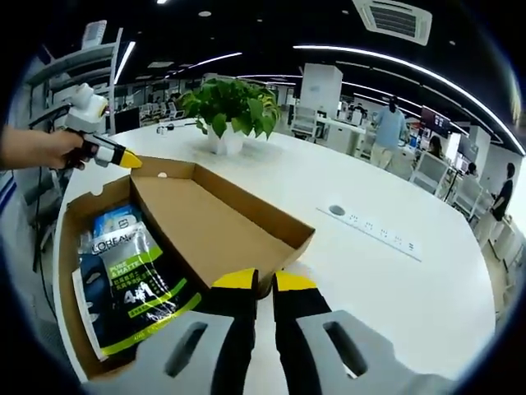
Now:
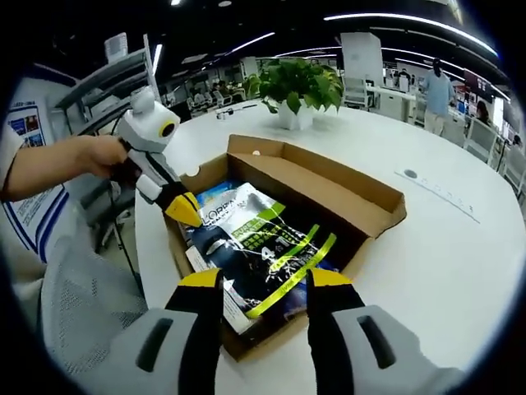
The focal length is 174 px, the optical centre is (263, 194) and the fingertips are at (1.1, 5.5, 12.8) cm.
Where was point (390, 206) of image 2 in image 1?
[297, 242]
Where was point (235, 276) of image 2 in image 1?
[100, 311]
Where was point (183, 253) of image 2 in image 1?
[70, 274]
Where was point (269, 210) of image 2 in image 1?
[146, 253]
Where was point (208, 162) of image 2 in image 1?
[112, 182]
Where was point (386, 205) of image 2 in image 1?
[293, 241]
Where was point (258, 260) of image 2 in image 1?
[120, 302]
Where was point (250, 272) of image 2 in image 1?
[111, 312]
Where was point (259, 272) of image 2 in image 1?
[118, 314]
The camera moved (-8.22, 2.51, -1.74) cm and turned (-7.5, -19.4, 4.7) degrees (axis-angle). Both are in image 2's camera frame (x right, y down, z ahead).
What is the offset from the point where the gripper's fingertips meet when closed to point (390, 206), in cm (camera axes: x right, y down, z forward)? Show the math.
Same point in image 1: (297, 242)
Lens distortion: too large to triangulate
Depth ≈ 23.2 cm
Right of the camera ≈ 21.1 cm
Down from the camera ≈ 1.9 cm
Offset = (right, down, depth) - fingertips = (21.1, 1.9, 23.2) - (1.1, 5.5, 12.8) = (20.0, -3.6, 10.4) cm
Would the fingertips close on that exact spot? no
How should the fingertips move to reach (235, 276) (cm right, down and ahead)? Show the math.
Same point in image 1: (100, 311)
Lens distortion: too large to triangulate
Depth ≈ 15.3 cm
Right of the camera ≈ -2.7 cm
Down from the camera ≈ 7.8 cm
Offset = (right, down, depth) - fingertips = (-2.7, 7.8, 15.3) - (1.1, 5.5, 12.8) = (-3.8, 2.3, 2.5) cm
Would the fingertips close on that exact spot? no
